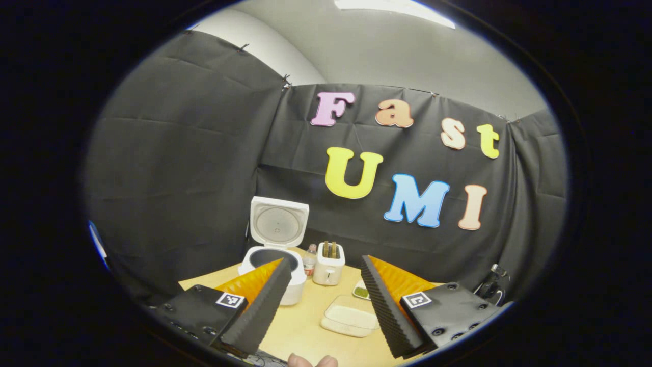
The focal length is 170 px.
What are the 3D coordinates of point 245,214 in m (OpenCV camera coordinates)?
(-0.655, 0.244, 1.173)

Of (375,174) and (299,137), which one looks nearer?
(375,174)

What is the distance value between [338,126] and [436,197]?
85.2cm

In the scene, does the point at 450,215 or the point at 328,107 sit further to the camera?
the point at 328,107

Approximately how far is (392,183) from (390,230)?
1.122 ft

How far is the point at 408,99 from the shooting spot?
2.897ft

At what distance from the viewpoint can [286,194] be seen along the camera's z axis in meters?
1.18

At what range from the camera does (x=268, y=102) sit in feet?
3.88

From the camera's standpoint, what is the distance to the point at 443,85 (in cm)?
163.7

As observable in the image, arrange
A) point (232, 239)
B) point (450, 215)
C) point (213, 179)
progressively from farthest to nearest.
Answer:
point (232, 239)
point (213, 179)
point (450, 215)

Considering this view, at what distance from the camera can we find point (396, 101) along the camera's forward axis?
921 mm

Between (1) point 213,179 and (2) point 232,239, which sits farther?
(2) point 232,239

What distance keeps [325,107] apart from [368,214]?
952mm

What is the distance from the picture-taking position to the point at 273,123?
4.197 ft

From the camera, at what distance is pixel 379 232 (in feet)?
3.21

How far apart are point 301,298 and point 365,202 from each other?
73.2 cm

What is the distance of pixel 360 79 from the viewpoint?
252.1 centimetres

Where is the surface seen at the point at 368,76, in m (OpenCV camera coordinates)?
(0.779, -2.371, 2.318)

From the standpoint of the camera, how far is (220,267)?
0.93 meters

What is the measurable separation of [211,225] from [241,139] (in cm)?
73.3

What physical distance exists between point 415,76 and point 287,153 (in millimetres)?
2610

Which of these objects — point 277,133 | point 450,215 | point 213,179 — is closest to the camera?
point 450,215

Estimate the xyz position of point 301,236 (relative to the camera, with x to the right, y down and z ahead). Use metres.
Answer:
(-0.127, 0.274, 0.765)
